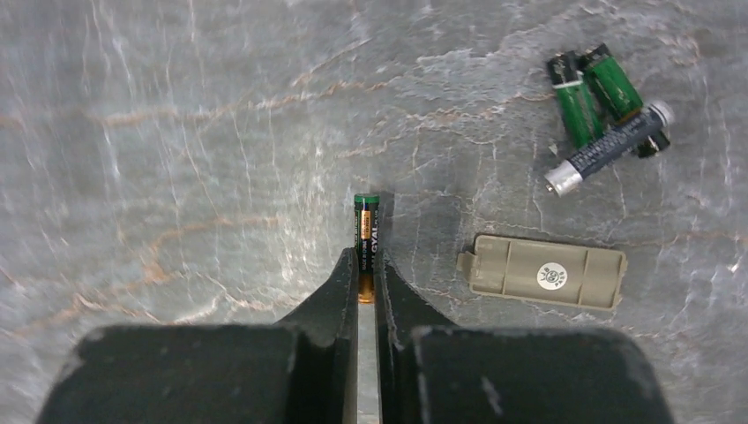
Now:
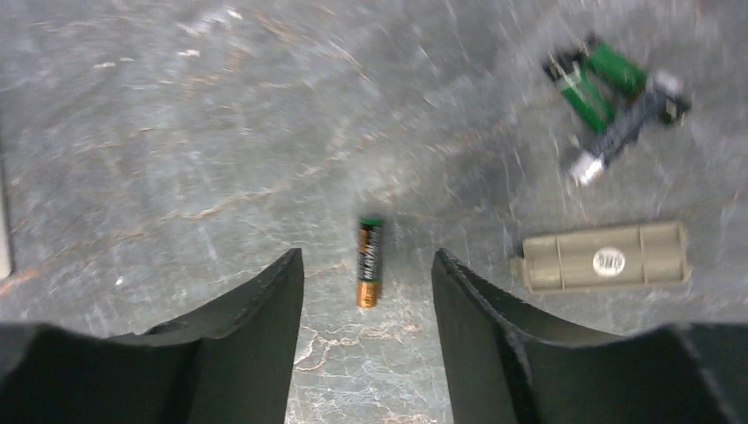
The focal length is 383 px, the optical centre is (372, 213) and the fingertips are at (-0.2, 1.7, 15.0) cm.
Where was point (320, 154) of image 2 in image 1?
[282, 87]
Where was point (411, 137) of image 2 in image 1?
[390, 97]
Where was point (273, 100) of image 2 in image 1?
[240, 7]
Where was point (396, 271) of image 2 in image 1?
[334, 240]
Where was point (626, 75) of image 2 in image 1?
[622, 95]
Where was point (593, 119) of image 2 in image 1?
[580, 130]
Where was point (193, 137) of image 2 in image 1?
[122, 18]
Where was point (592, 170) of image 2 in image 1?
[569, 182]
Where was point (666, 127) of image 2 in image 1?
[638, 159]
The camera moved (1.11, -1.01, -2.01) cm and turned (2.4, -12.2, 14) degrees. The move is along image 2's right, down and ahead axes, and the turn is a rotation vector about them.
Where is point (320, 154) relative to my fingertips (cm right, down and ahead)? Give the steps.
In image 1: (282, 87)
Lens distortion: small
Without the rotation = (282, 87) rotated by (-2.4, 12.2, -14) degrees = (341, 123)
Parallax in y = 123 - 154 = -31 px
Pixels from centre = 123 - 213 = -90 px
Depth = (focal length * move down - pixels from centre * move ahead) / parallax = (383 * (-1.01) - (-90) * (-2.01)) / (-31) = (-386.83 - 180.9) / (-31) = -567.73 / (-31) = 18.3 cm
Right of the camera = (x - centre x) * depth / focal length = (320 - 372) * 18.3 / 383 = -2.5 cm
Down from the camera = (y - centre y) * depth / focal length = (154 - 213) * 18.3 / 383 = -2.8 cm
Offset = (right, down, depth) - fingertips = (-2.5, -2.8, 18.3) - (-0.2, 1.7, 15.0) = (-2.3, -4.5, 3.3) cm
Between the fingers? no
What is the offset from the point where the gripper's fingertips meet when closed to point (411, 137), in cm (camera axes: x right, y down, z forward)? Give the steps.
In image 1: (390, 97)
Lens distortion: small
Without the rotation = (390, 97) rotated by (-2.4, 12.2, -14) degrees = (445, 101)
Parallax in y = 101 - 137 = -36 px
Pixels from centre = 101 - 213 = -112 px
Depth = (focal length * move down - pixels from centre * move ahead) / parallax = (383 * (-1.01) - (-112) * (-2.01)) / (-36) = (-386.83 - 225.12) / (-36) = -611.95 / (-36) = 17.0 cm
Right of the camera = (x - centre x) * depth / focal length = (411 - 372) * 17.0 / 383 = 1.7 cm
Down from the camera = (y - centre y) * depth / focal length = (137 - 213) * 17.0 / 383 = -3.4 cm
Offset = (right, down, depth) - fingertips = (1.7, -3.4, 17.0) - (-0.2, 1.7, 15.0) = (1.9, -5.1, 2.0) cm
Between the fingers? no
